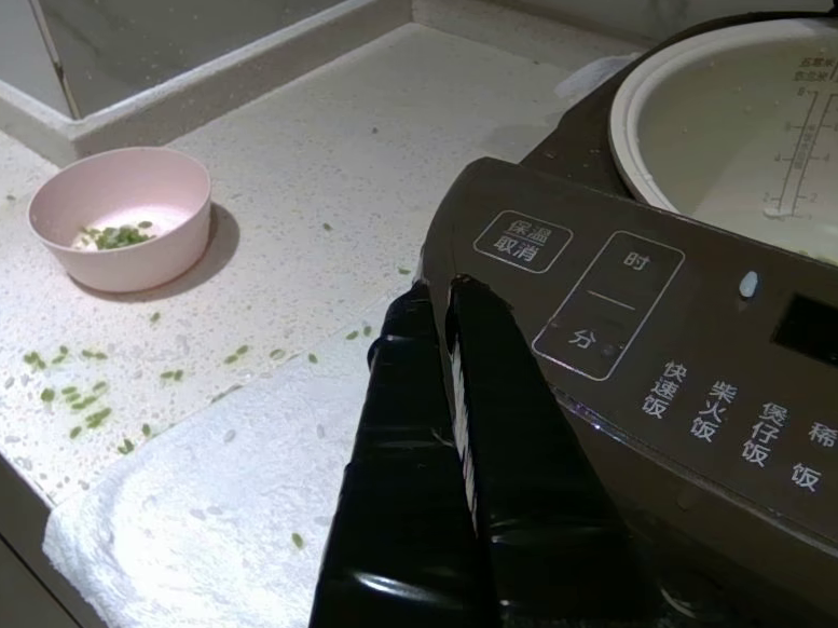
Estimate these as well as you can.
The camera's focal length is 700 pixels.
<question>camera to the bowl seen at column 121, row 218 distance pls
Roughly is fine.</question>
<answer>51 centimeters</answer>
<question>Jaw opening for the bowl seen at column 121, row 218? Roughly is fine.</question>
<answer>12 centimeters</answer>
